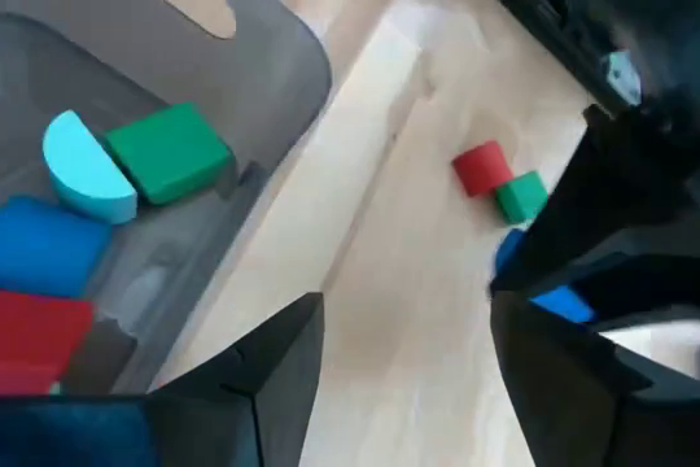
[request] which closer to fingertip, the red block at column 482, row 169 or the green block at column 171, row 153
[reply] green block
